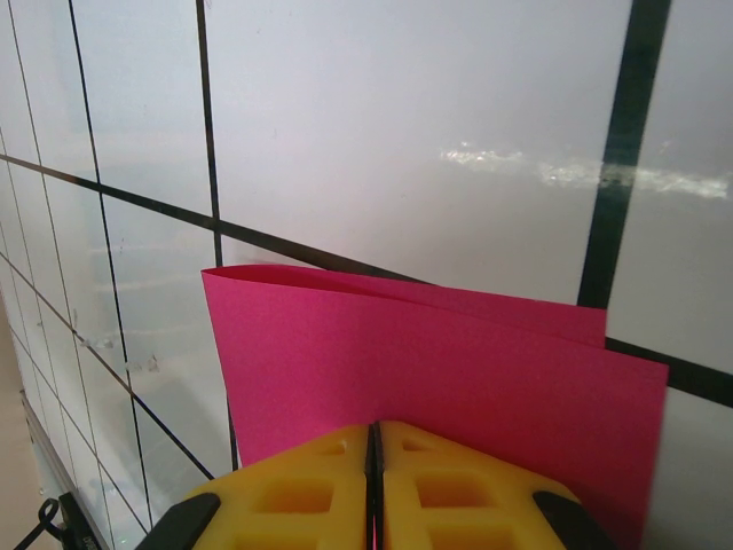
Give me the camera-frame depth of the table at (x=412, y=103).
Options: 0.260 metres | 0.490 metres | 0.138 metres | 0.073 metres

0.073 metres

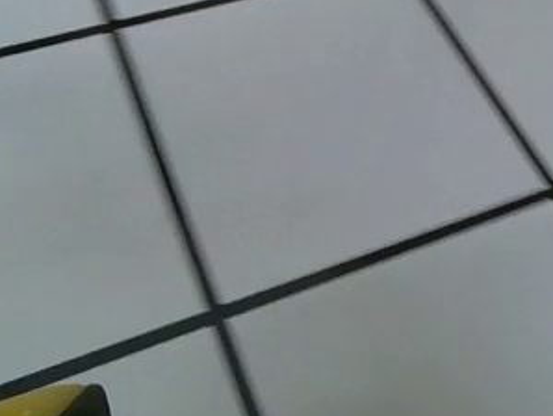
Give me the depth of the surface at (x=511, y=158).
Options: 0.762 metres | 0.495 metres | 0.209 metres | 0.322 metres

0.209 metres

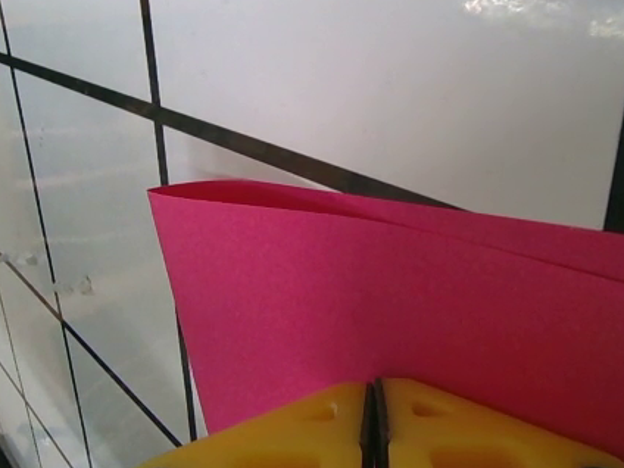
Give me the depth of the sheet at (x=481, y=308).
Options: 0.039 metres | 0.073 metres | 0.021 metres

0.073 metres

